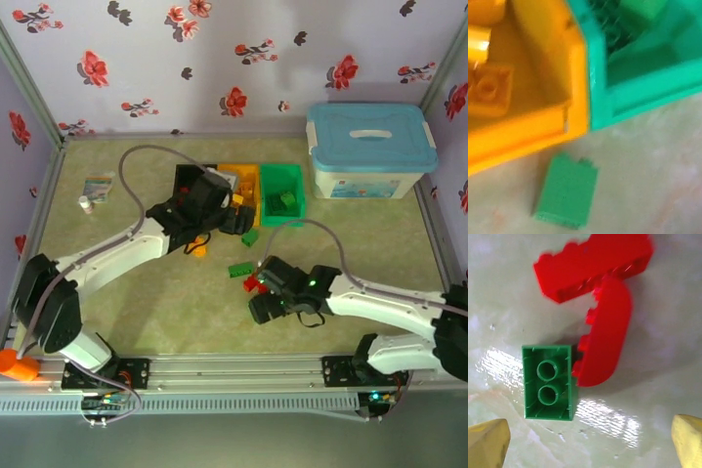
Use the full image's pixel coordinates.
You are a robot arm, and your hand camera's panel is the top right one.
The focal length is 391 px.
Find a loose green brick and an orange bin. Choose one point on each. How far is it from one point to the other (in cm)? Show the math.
Loose green brick: at (566, 189), depth ≈ 24.3 cm
Orange bin: at (485, 154), depth ≈ 23.5 cm
Offset in the image plane ≈ 5.4 cm
Depth offset = 24.3 − 23.5 = 0.8 cm
Straight-line distance = √(offset in the image plane² + depth offset²) = √(5.4² + 0.8²) = 5.5 cm
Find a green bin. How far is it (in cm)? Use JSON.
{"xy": [662, 78], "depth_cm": 26.7}
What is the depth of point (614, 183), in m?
0.283
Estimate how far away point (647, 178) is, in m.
0.288
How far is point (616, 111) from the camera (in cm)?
25.9
